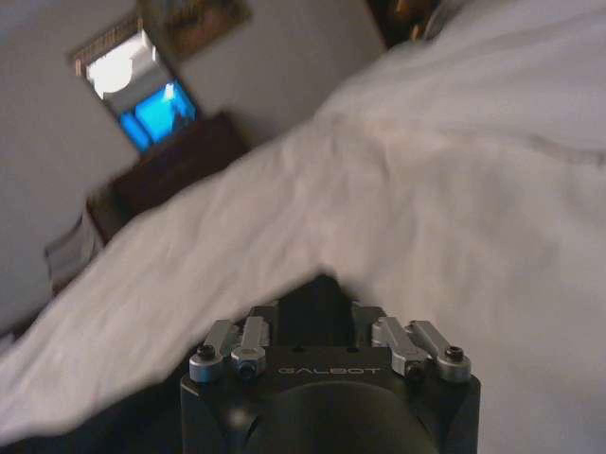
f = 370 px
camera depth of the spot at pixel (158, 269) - 85.9 centimeters
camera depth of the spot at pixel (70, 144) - 342.6 centimeters
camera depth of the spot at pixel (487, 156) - 49.7 centimeters
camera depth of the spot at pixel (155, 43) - 323.2 centimeters
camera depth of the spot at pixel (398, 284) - 38.6 centimeters
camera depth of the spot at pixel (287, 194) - 83.9 centimeters
